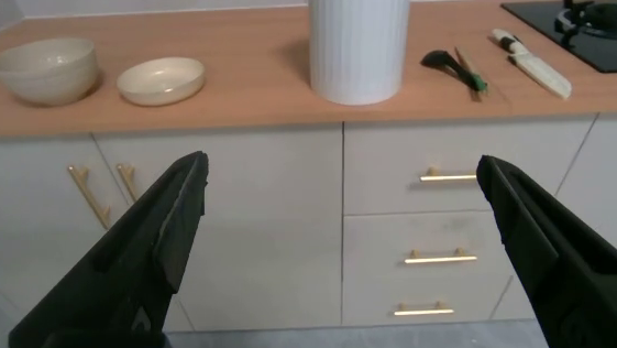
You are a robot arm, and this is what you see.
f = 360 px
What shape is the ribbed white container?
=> It is a cylinder.
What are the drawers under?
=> The drawers are under the wooden countertop.
What's the range from the camera to the pale knife seen at x=531, y=64? I need it in cm.
=> 54.3 cm
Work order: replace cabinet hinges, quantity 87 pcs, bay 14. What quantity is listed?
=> The listed quantity is 87 pcs.
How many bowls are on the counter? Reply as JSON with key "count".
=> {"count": 2}
What's the range from the camera to the spot seen at x=466, y=67? I need it in cm.
=> 54.8 cm
